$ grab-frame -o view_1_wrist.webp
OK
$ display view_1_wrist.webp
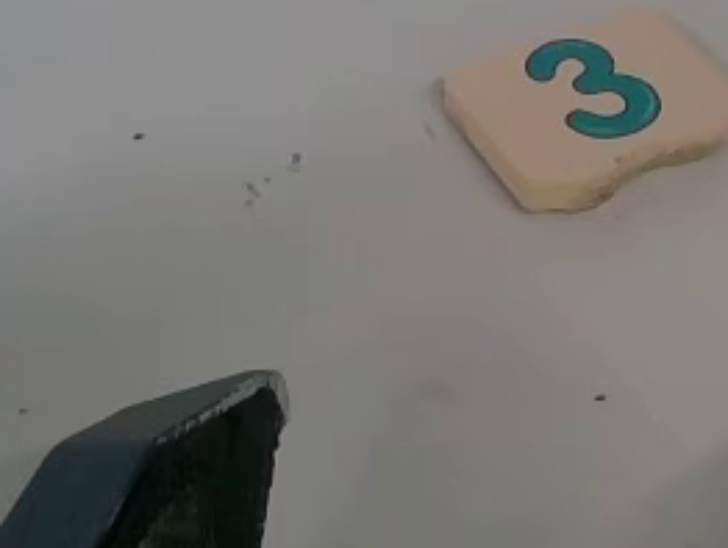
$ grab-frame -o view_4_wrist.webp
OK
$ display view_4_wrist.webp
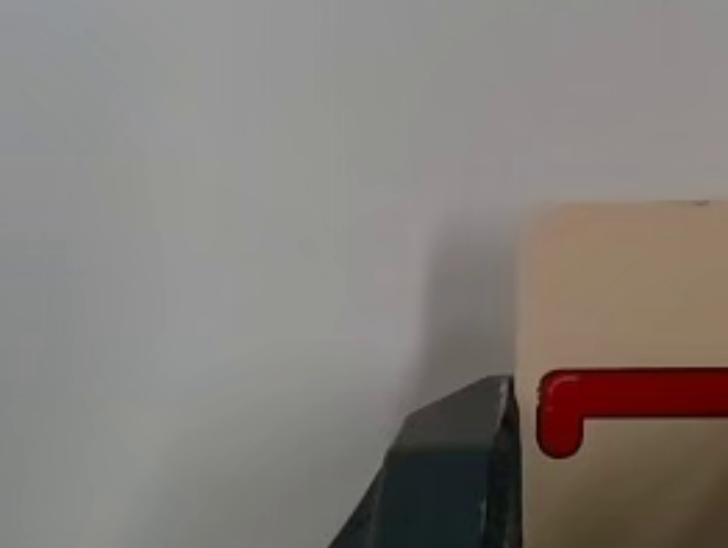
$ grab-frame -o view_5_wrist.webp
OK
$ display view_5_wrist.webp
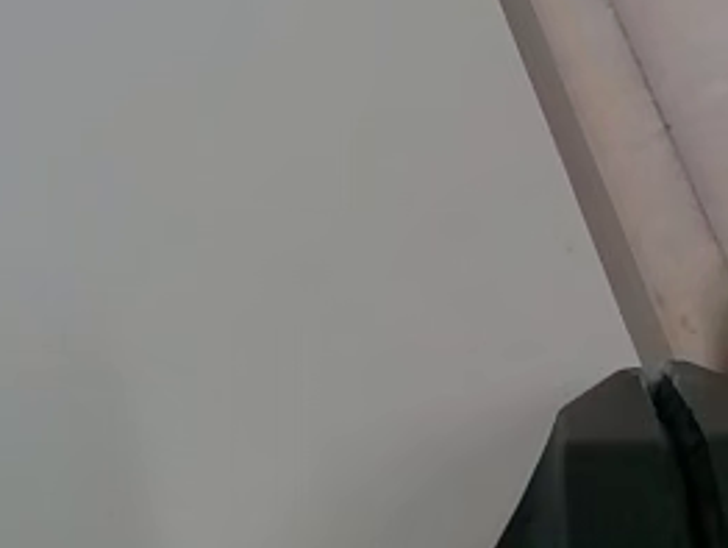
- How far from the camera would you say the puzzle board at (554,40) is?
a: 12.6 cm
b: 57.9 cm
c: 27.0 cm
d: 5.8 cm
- a
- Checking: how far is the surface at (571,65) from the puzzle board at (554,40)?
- 0.4 cm
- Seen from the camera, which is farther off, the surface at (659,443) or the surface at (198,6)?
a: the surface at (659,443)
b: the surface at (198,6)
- b
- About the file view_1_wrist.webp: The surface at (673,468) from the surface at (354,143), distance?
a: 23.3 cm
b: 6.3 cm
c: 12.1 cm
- b
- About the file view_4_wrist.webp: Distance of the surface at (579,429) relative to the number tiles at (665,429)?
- 0.8 cm
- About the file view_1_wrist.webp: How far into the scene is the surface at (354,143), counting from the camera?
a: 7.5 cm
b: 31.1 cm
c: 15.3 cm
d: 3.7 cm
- c
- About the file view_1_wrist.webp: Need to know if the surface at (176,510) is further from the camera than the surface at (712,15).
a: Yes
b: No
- b
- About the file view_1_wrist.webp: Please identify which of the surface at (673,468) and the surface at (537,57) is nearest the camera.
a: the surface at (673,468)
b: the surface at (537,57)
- a
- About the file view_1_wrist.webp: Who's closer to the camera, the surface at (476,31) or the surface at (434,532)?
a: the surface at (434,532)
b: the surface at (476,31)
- a
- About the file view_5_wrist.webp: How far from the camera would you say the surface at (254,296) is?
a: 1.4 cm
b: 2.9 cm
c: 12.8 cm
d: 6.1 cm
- c
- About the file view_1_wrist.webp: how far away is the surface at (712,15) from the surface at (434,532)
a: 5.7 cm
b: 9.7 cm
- b
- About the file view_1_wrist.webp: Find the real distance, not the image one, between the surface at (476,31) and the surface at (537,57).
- 1.2 cm
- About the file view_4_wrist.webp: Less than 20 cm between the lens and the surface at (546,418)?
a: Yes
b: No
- a
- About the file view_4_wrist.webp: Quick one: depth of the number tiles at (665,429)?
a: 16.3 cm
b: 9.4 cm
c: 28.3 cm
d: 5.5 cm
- b
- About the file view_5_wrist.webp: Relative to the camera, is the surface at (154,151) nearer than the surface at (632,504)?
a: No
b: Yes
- a
